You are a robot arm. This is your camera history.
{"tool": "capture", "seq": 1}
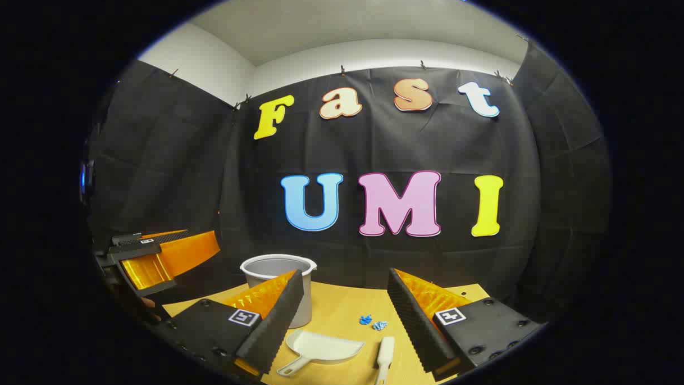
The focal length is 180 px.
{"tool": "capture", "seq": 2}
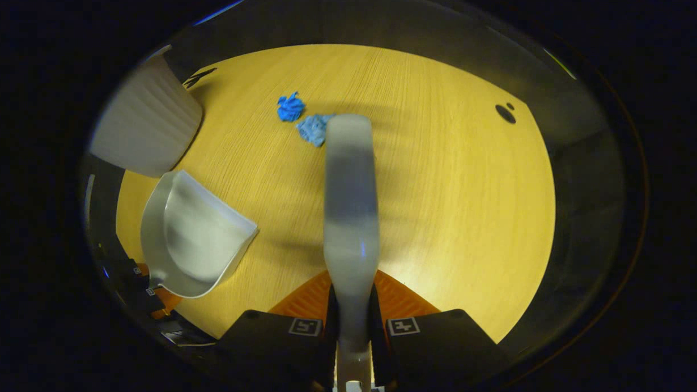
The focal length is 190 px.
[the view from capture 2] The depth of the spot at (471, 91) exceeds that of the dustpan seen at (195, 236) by 4.7 cm.
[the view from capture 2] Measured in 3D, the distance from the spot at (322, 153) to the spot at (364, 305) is 17.0 cm.
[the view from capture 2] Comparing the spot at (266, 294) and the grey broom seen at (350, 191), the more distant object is the spot at (266, 294).
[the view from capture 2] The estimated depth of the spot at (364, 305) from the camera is 9.3 cm.
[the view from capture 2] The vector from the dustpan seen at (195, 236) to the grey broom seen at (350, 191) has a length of 23.0 cm.
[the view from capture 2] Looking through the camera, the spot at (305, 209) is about 18.3 cm away.
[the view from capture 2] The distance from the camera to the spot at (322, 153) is 19.6 cm.
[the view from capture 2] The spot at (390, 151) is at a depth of 19.4 cm.
